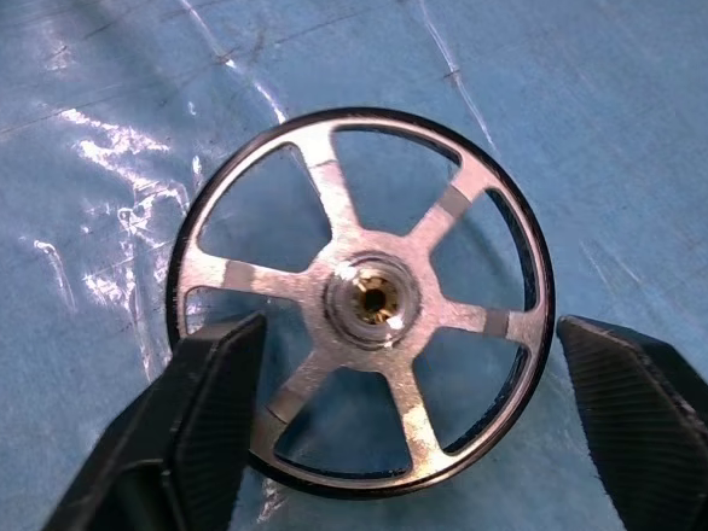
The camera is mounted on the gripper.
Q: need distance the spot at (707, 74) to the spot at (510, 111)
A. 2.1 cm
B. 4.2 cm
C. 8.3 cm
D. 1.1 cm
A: C. 8.3 cm
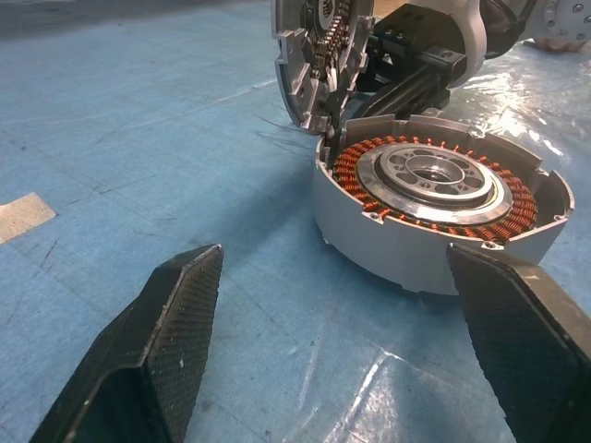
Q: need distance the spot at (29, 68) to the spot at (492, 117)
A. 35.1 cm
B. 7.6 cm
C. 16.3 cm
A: A. 35.1 cm
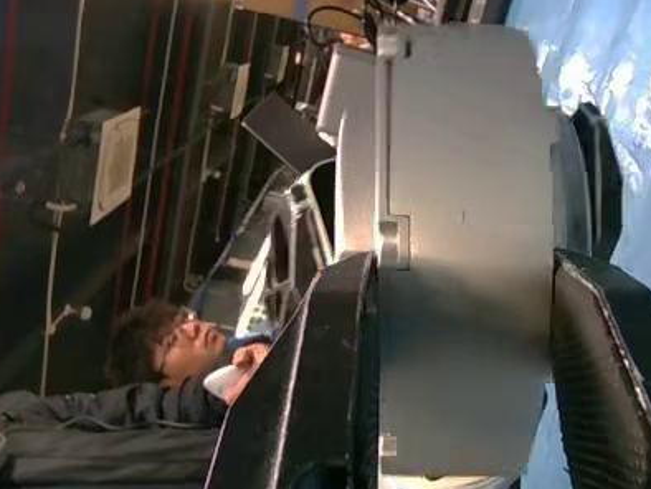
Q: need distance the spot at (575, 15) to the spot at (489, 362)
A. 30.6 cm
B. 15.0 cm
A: A. 30.6 cm
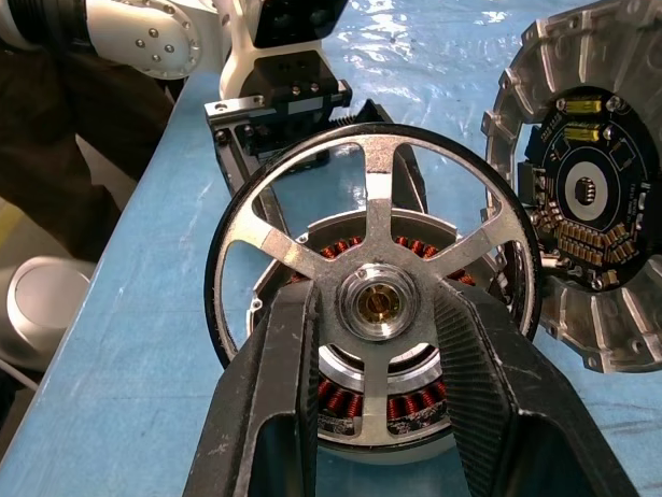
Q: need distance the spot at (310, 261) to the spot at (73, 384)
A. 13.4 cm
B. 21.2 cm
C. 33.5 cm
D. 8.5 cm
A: A. 13.4 cm
